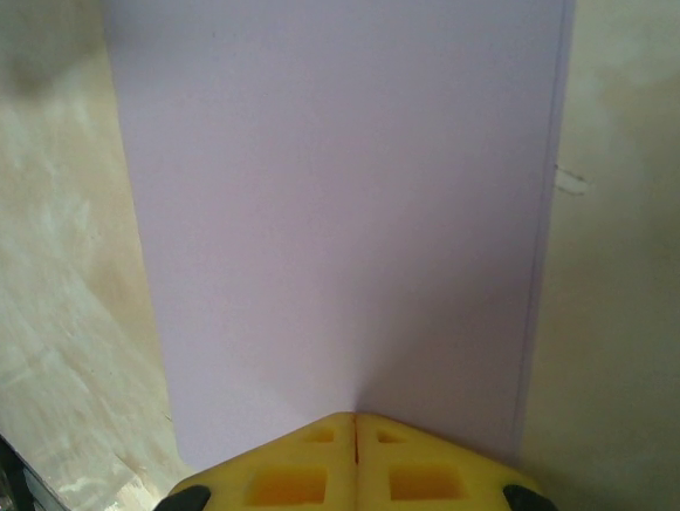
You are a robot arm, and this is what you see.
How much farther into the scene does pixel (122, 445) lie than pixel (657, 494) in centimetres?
12.2 centimetres

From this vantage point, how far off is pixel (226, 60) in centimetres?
8.7 centimetres

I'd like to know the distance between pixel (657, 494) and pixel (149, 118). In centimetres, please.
11.8 centimetres

